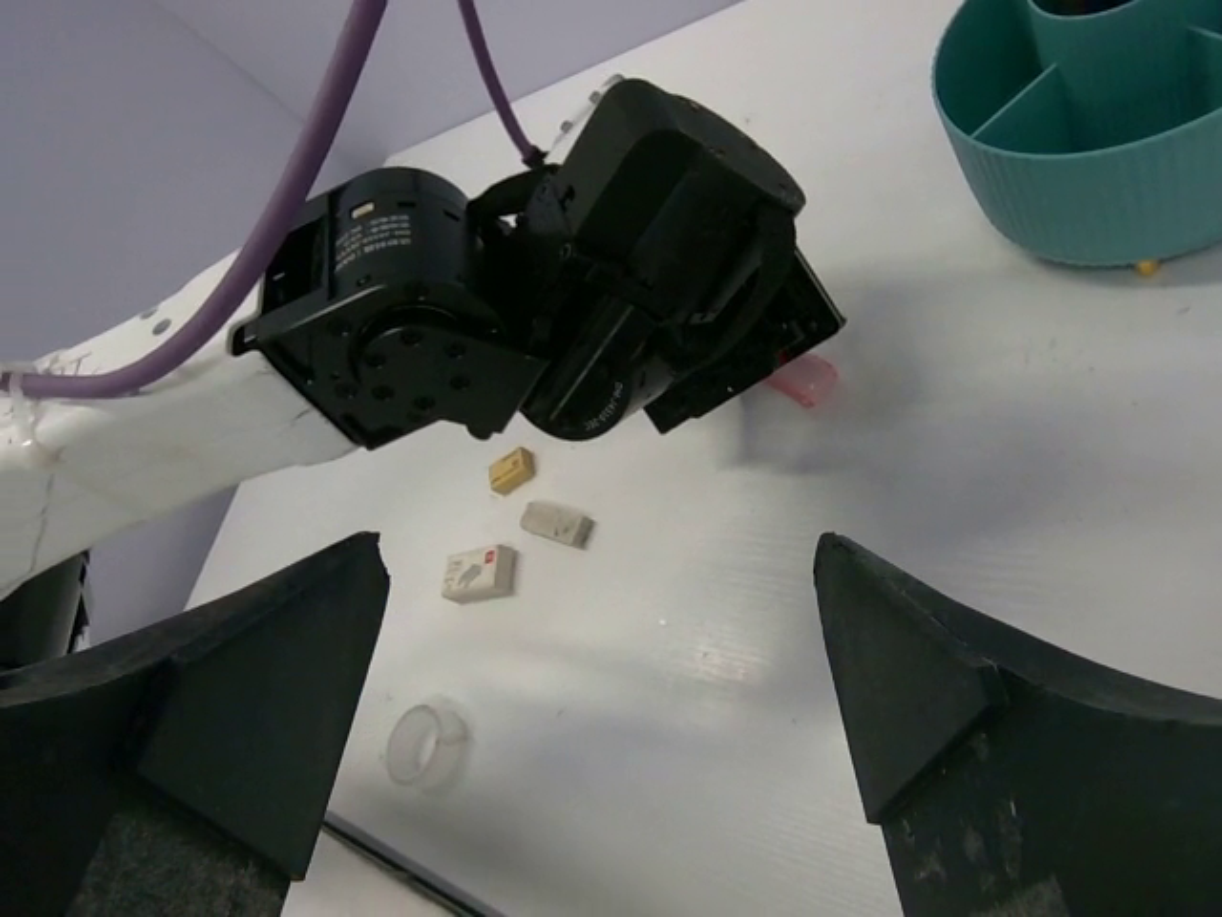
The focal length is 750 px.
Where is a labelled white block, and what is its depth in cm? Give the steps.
Pixel: (478, 572)
Endpoints: (475, 551), (483, 598)
Size in pixels = √((483 − 475)² + (598 − 551)²) = 48 px
Physical size ≈ 3.3 cm
Distance = focal length × physical size ÷ size in pixels = 750 × 3.3 ÷ 48 = 51.6 cm
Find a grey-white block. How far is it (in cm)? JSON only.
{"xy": [556, 522], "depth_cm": 48.6}
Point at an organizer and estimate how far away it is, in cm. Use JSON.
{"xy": [1089, 182], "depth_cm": 28.9}
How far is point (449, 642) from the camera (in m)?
0.52
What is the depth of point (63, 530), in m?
0.25
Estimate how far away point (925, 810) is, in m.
0.09
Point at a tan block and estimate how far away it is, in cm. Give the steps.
Pixel: (508, 470)
Endpoints: (489, 486), (533, 456)
Size in pixels = √((533 − 489)² + (486 − 456)²) = 53 px
Physical size ≈ 3.9 cm
Distance = focal length × physical size ÷ size in pixels = 750 × 3.9 ÷ 53 = 55.2 cm
